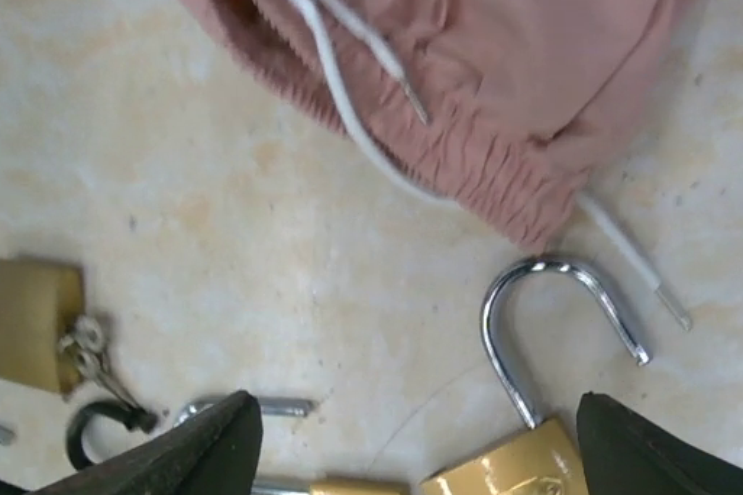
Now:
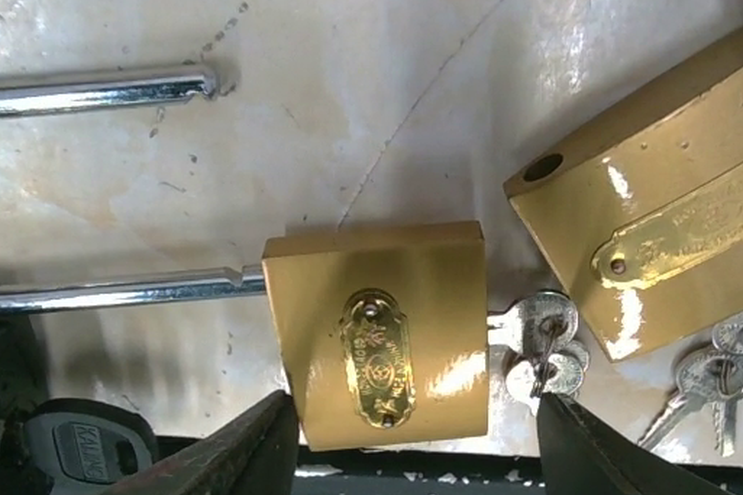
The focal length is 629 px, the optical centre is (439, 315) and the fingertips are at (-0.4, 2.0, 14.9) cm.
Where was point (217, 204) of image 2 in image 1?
[311, 465]
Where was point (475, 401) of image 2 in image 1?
out of view
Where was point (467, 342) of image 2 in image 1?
out of view
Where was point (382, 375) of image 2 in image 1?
out of view
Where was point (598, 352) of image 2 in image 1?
out of view
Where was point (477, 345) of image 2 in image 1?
out of view
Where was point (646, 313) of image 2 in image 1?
out of view
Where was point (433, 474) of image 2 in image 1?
out of view
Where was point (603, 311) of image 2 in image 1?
out of view
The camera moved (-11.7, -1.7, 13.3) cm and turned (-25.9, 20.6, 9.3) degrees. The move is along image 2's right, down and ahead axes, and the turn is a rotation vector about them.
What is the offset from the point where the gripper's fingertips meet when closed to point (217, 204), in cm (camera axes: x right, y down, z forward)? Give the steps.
In image 1: (311, 465)
Lens distortion: small
With the camera's turn undone = (311, 465) rotated by (25.9, -20.6, -9.3) degrees = (52, 217)
Shift in x = 52 - 217 = -165 px
Pixels from centre = 52 - 439 = -387 px
Depth = (focal length * move right - pixels from centre * move ahead) / shift = (629 * (-11.7) - (-387) * 13.3) / (-165) = (-7359.3 - (-5147.1)) / (-165) = -2212.2 / (-165) = 13.4 cm
Right of the camera = (x - centre x) * depth / focal length = (217 - 439) * 13.4 / 629 = -4.7 cm
Down from the camera = (y - centre y) * depth / focal length = (204 - 315) * 13.4 / 629 = -2.4 cm
Offset = (right, down, depth) - fingertips = (-4.7, -2.4, 13.4) - (-0.4, 2.0, 14.9) = (-4.3, -4.4, -1.5) cm
Between the fingers? no
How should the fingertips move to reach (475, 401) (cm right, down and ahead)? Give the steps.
In image 1: out of view, so can't triangulate
Depth ≈ 13.7 cm
Right of the camera = (x - centre x) * depth / focal length = (475 - 439) * 13.7 / 629 = 0.8 cm
Down from the camera = (y - centre y) * depth / focal length = (401 - 315) * 13.7 / 629 = 1.9 cm
Offset = (right, down, depth) - fingertips = (0.8, 1.9, 13.7) - (-0.4, 2.0, 14.9) = (1.2, -0.1, -1.2) cm
Between the fingers? maybe
